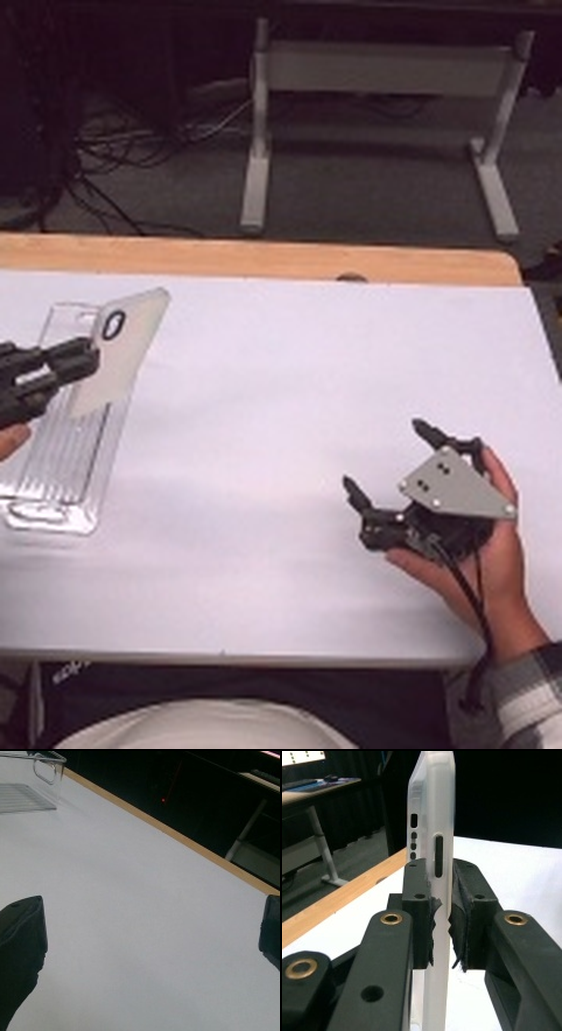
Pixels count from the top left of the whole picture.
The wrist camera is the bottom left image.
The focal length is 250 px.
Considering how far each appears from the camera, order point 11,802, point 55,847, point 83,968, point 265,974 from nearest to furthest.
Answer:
1. point 83,968
2. point 265,974
3. point 55,847
4. point 11,802

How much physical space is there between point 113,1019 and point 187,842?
0.413 metres

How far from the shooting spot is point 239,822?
1588 mm

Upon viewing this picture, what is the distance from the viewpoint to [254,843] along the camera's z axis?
5.322ft

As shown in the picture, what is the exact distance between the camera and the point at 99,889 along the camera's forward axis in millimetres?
267

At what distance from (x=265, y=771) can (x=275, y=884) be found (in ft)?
2.232

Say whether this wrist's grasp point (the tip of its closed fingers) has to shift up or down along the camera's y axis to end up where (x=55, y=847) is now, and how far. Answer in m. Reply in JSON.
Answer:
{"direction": "up", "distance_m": 0.059}

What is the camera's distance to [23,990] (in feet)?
0.243

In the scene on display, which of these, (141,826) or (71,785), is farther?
(71,785)

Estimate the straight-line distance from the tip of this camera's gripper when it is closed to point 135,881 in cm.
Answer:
19.1

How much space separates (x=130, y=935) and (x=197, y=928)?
0.268 ft

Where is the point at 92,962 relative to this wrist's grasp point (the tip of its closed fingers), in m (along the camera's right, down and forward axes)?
(-0.041, 0.048, 0.080)

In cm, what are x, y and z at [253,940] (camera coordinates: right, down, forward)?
(12.7, 5.6, 28.8)

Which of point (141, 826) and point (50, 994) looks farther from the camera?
point (141, 826)

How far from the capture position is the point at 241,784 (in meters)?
0.995

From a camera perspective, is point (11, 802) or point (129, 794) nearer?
point (11, 802)

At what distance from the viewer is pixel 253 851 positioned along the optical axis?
161.7 centimetres

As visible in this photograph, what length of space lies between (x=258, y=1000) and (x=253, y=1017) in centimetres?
2.1

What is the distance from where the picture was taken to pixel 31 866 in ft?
0.844

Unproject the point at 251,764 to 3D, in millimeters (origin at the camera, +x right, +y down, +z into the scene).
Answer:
(617, -703, 1419)

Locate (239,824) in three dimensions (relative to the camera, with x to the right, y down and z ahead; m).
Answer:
(0.618, -0.410, 1.591)

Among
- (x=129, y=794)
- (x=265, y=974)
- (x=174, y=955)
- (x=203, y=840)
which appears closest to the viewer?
(x=174, y=955)

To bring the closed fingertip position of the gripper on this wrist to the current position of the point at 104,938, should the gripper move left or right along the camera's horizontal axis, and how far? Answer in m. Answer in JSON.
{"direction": "left", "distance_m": 0.035}

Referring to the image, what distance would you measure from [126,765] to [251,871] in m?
1.030

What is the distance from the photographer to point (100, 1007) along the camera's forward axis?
16.8 centimetres

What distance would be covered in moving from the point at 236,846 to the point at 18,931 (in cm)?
169.9

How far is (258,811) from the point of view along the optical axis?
4.841 feet
